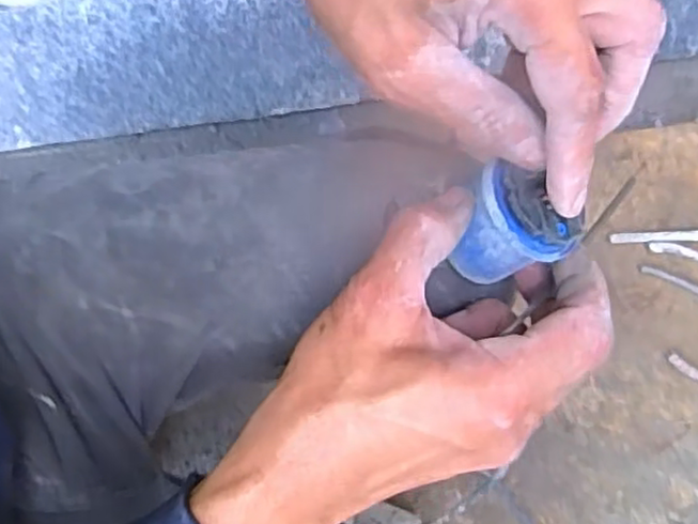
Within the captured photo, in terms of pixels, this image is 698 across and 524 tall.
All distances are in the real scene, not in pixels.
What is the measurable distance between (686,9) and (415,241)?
0.72 meters

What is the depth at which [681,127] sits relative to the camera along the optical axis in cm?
84.6

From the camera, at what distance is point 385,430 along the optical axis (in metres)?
0.26

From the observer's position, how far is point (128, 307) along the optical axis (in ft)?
1.22

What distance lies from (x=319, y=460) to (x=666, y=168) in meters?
0.70

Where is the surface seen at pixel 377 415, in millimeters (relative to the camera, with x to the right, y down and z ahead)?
(10, 54, 258)

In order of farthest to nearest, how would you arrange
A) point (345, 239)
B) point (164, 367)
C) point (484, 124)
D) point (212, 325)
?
point (164, 367), point (212, 325), point (345, 239), point (484, 124)

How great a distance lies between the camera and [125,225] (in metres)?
0.37

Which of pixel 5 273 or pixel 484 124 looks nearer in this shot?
pixel 484 124

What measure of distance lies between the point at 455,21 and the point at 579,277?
0.365 feet

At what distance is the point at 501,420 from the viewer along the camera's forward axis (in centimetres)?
25.8

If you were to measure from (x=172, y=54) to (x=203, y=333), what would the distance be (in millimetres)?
539

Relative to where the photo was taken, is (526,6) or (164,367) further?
(164,367)

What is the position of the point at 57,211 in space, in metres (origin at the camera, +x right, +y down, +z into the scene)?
(-0.151, -0.026, 0.382)

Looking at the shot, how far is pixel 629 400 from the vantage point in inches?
29.36

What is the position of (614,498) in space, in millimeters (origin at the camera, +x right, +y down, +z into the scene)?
(258, 231, 712)

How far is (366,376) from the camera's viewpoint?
0.856 ft

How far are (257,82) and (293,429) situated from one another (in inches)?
25.14

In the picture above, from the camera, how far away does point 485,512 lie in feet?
2.34

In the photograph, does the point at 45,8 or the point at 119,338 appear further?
the point at 45,8

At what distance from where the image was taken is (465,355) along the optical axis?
0.865 feet

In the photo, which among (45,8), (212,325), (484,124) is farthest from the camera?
(45,8)

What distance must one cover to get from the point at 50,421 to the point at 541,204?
289mm
